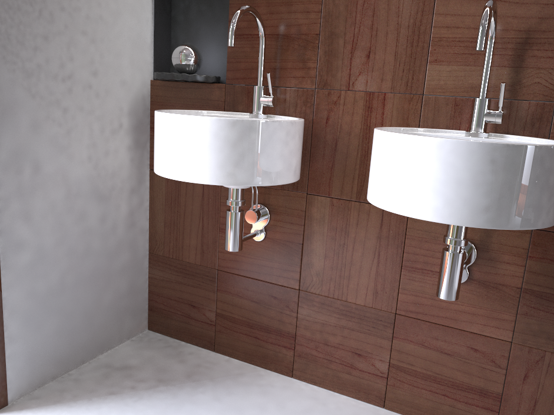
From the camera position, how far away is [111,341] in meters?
1.86

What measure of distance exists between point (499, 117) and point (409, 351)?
28.2 inches

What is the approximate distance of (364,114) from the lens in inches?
59.0

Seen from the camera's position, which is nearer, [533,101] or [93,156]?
[533,101]

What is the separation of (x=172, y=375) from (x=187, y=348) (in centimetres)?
19

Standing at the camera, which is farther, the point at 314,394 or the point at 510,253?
the point at 314,394

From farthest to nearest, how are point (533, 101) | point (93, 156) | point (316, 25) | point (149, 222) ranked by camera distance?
point (149, 222)
point (93, 156)
point (316, 25)
point (533, 101)

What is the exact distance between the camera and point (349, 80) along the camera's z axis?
1.50 m

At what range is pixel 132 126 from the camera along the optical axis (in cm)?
178

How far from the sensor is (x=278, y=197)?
5.47 feet

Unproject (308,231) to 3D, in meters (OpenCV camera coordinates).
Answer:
(0.10, 0.07, 1.64)

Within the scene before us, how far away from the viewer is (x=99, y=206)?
1.71 meters

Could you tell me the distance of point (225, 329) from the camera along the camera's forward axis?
1852 mm

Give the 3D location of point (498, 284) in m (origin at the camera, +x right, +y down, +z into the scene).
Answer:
(0.59, 0.21, 1.40)

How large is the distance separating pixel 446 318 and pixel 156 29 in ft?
4.39

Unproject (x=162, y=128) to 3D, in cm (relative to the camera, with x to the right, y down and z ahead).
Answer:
(-29, -20, 134)

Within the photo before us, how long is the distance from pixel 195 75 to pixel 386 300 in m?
0.91

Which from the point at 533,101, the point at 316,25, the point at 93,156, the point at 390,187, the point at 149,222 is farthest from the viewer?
the point at 149,222

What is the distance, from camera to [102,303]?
179 cm

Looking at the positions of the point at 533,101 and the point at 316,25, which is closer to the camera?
the point at 533,101

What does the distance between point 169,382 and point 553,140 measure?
130 cm

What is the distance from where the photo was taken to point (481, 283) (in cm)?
142

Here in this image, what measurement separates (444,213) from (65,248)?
114 centimetres
